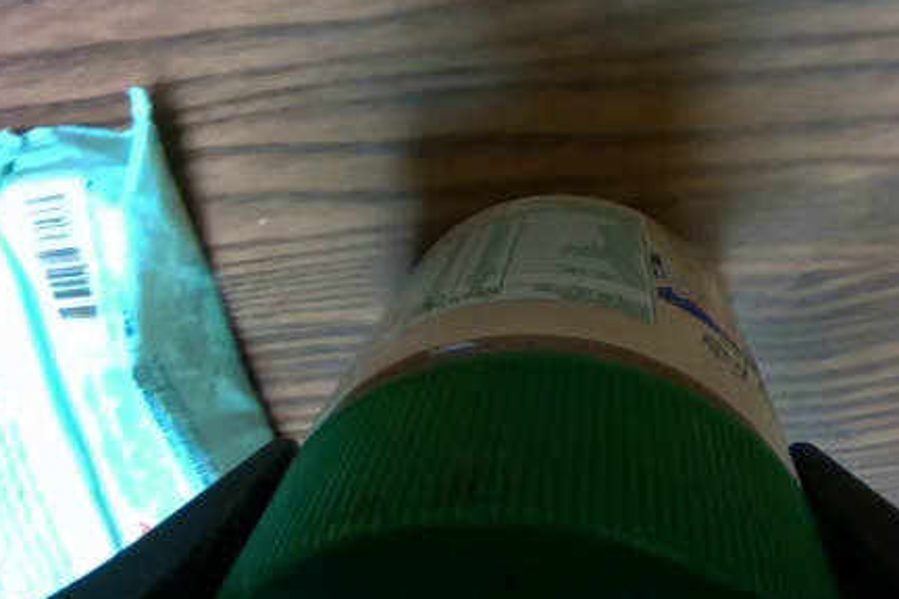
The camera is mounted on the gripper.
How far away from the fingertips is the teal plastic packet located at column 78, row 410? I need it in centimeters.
~9.6 cm
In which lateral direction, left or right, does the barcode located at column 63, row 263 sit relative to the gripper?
Left
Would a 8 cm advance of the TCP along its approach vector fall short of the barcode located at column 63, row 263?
Nope
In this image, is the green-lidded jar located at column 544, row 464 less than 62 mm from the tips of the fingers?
Yep
